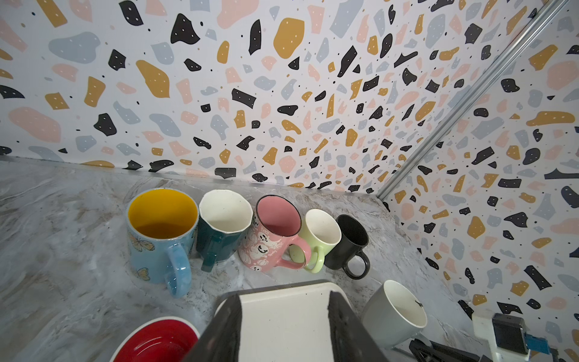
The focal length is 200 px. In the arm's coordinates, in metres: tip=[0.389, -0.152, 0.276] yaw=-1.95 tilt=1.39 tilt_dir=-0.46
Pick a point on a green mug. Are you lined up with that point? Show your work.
Green mug: pixel (320, 223)
Where the gripper would land if it went straight down: below the picture
Error right in the picture ≈ 0.163 m
Error up in the picture ≈ 0.265 m
Picture right, in the arm's axes = (cos(yaw), sin(yaw)) = (cos(-1.95), sin(-1.95)) = (-0.370, -0.929)
Picture up, in the arm's axes = (-sin(yaw), cos(yaw)) = (0.929, -0.370)
Move = error right × picture right + error up × picture up = 0.163 × (-0.370, -0.929) + 0.265 × (0.929, -0.370) = (0.186, -0.249) m
Target = tip + move = (0.389, -0.152) + (0.186, -0.249) = (0.575, -0.401) m
Length of the move = √(0.186² + (-0.249)²) = 0.311 m
Lined up (within 0.02 m)? 0.311 ≥ 0.02, so no
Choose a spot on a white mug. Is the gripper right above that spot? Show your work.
White mug: pixel (395, 321)
Where the gripper would land if it went straight down: below the picture
Error right in the picture ≈ 0.274 m
Error up in the picture ≈ 0.096 m
Picture right, in the arm's axes = (cos(yaw), sin(yaw)) = (cos(-1.95), sin(-1.95)) = (-0.370, -0.929)
Picture up, in the arm's axes = (-sin(yaw), cos(yaw)) = (0.929, -0.370)
Move = error right × picture right + error up × picture up = 0.274 × (-0.370, -0.929) + 0.096 × (0.929, -0.370) = (-0.012, -0.290) m
Target = tip + move = (0.389, -0.152) + (-0.012, -0.290) = (0.377, -0.442) m
Length of the move = √((-0.012)² + (-0.290)²) = 0.290 m
Lined up (within 0.02 m)? 0.290 ≥ 0.02, so no
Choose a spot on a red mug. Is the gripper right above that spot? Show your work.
Red mug: pixel (264, 249)
Where the gripper would land if it went straight down: below the picture
Error right in the picture ≈ 0.045 m
Error up in the picture ≈ 0.174 m
Picture right, in the arm's axes = (cos(yaw), sin(yaw)) = (cos(-1.95), sin(-1.95)) = (-0.370, -0.929)
Picture up, in the arm's axes = (-sin(yaw), cos(yaw)) = (0.929, -0.370)
Move = error right × picture right + error up × picture up = 0.045 × (-0.370, -0.929) + 0.174 × (0.929, -0.370) = (0.145, -0.106) m
Target = tip + move = (0.389, -0.152) + (0.145, -0.106) = (0.534, -0.258) m
Length of the move = √(0.145² + (-0.106)²) = 0.180 m
Lined up (within 0.02 m)? 0.180 ≥ 0.02, so no
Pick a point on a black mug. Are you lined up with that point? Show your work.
Black mug: pixel (346, 250)
Where the gripper would land if it went straight down: below the picture
Error right in the picture ≈ 0.229 m
Error up in the picture ≈ 0.225 m
Picture right, in the arm's axes = (cos(yaw), sin(yaw)) = (cos(-1.95), sin(-1.95)) = (-0.370, -0.929)
Picture up, in the arm's axes = (-sin(yaw), cos(yaw)) = (0.929, -0.370)
Move = error right × picture right + error up × picture up = 0.229 × (-0.370, -0.929) + 0.225 × (0.929, -0.370) = (0.124, -0.296) m
Target = tip + move = (0.389, -0.152) + (0.124, -0.296) = (0.513, -0.448) m
Length of the move = √(0.124² + (-0.296)²) = 0.321 m
Lined up (within 0.02 m)? 0.321 ≥ 0.02, so no
